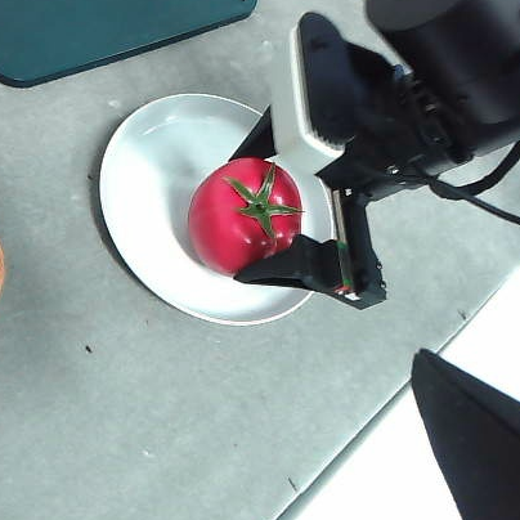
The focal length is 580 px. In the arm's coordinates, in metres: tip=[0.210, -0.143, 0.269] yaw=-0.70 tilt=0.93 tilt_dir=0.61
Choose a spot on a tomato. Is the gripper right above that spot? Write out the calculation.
Tomato: at (245, 209)
Spot straight below the gripper: (57, 494)
Error right in the image: about 0.088 m
Error up in the image: about 0.161 m
Image right, in the arm's axes = (cos(yaw), sin(yaw)) = (cos(-0.70), sin(-0.70)) = (0.765, -0.644)
Image up, in the arm's axes = (-sin(yaw), cos(yaw)) = (0.644, 0.765)
Move = error right * image right + error up * image up = 0.088 * (0.765, -0.644) + 0.161 * (0.644, 0.765) = (0.171, 0.066) m
Target = tip + move = (0.210, -0.143) + (0.171, 0.066) = (0.381, -0.077) m
Length of the move = sqrt(0.171^2 + 0.066^2) = 0.183 m
Lined up (within 0.02 m)? 0.183 >= 0.02, so no
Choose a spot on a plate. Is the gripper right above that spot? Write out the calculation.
Plate: at (179, 138)
Spot straight below the gripper: (57, 494)
Error right in the image: about 0.061 m
Error up in the image: about 0.255 m
Image right, in the arm's axes = (cos(yaw), sin(yaw)) = (cos(-0.70), sin(-0.70)) = (0.765, -0.644)
Image up, in the arm's axes = (-sin(yaw), cos(yaw)) = (0.644, 0.765)
Move = error right * image right + error up * image up = 0.061 * (0.765, -0.644) + 0.255 * (0.644, 0.765) = (0.211, 0.156) m
Target = tip + move = (0.210, -0.143) + (0.211, 0.156) = (0.421, 0.013) m
Length of the move = sqrt(0.211^2 + 0.156^2) = 0.262 m
Lined up (within 0.02 m)? 0.262 >= 0.02, so no
